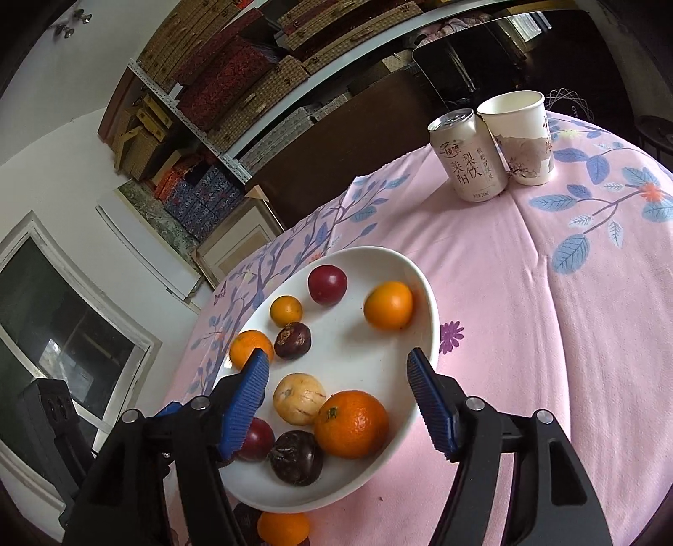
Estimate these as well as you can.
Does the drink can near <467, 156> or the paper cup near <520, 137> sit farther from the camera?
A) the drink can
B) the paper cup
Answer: A
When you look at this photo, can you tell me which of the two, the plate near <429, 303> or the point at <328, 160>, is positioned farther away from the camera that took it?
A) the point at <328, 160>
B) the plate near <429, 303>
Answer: A
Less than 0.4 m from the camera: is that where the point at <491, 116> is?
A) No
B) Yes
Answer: B
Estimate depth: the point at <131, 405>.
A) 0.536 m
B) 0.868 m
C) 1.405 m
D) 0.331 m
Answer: B
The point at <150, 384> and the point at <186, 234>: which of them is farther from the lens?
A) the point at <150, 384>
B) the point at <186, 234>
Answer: B
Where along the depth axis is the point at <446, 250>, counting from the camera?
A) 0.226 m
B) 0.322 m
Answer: A
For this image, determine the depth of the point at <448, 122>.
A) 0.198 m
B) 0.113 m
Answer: A
